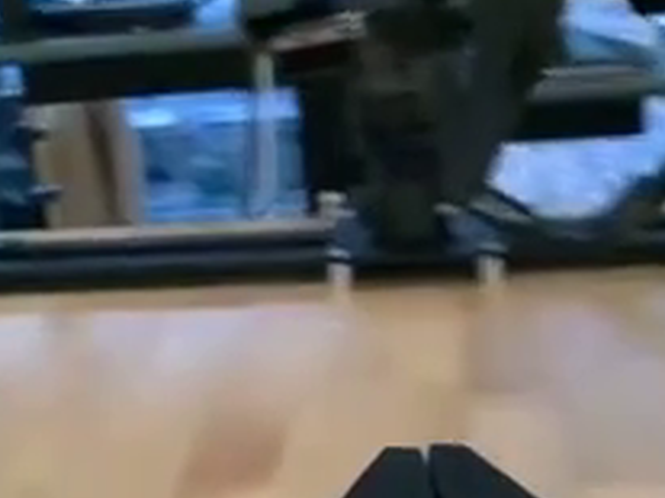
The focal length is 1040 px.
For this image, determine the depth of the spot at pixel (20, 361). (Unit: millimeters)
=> About 656 millimeters.
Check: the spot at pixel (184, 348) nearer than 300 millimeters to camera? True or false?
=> false
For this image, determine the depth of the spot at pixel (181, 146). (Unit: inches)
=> 122.2 inches from the camera.
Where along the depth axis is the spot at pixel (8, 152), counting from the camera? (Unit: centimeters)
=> Maybe 270.0 centimeters.
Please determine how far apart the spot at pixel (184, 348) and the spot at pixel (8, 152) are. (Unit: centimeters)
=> They're about 219.1 centimeters apart.
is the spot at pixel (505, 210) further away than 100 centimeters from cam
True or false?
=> false
